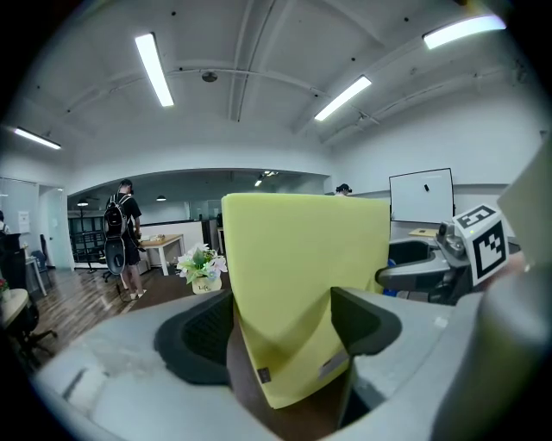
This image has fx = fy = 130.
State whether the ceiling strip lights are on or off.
The ceiling strip lights are on.
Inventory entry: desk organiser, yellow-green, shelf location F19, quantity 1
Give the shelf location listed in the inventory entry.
F19
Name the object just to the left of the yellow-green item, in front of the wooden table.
A pot of flowers
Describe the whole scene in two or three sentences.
A gripper's jaws are around a flat, upright yellow-green object in a large room with a white ceiling and bright strip lights. A potted bunch of flowers stands just behind it, and a person with a backpack stands farther back on the left. A whiteboard is on the right, with part of another gripper bearing a black-and-white marker in front of it.
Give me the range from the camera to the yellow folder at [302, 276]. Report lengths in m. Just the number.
0.10
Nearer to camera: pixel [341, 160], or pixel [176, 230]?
pixel [176, 230]
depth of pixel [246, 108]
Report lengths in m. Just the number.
2.21
